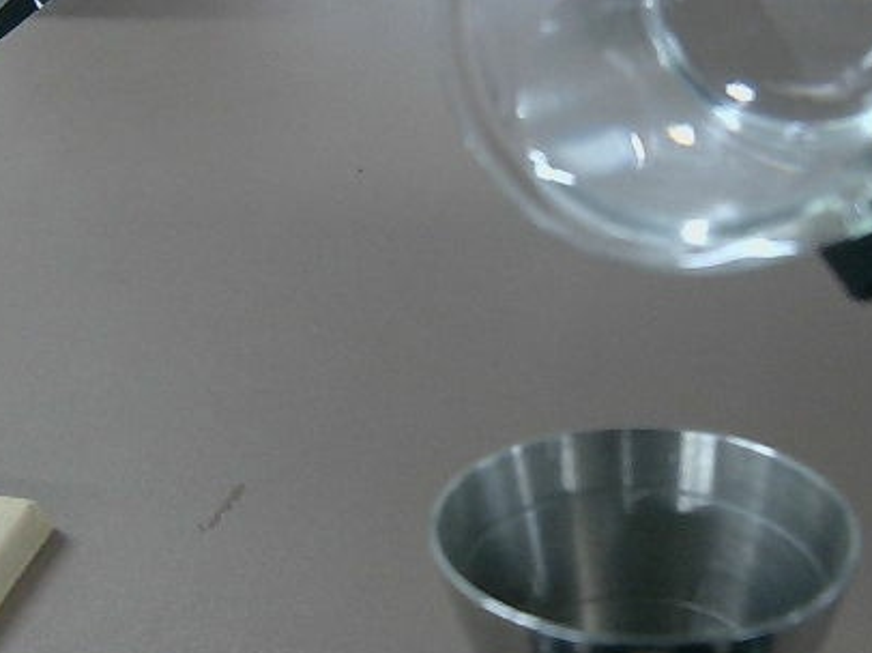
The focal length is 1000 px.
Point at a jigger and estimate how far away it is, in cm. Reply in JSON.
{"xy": [643, 621], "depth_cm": 13.7}
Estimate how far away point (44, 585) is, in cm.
34.8
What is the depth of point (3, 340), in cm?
45.5
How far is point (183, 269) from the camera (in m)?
0.480
